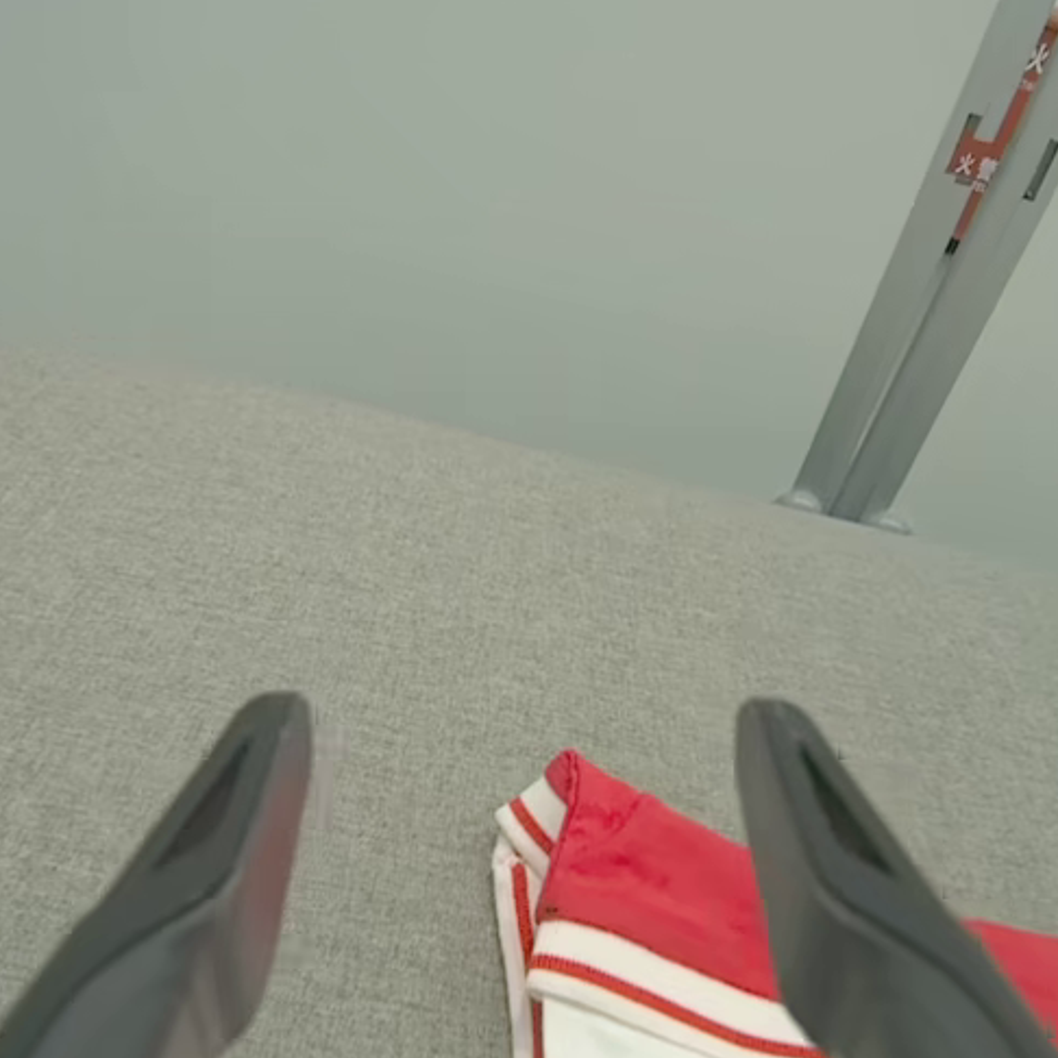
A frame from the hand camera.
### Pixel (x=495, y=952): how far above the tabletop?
Its height is 0.0 centimeters.

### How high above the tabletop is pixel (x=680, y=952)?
Its height is 2.1 centimeters.

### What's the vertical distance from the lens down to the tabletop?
The camera is at 21.1 centimeters.

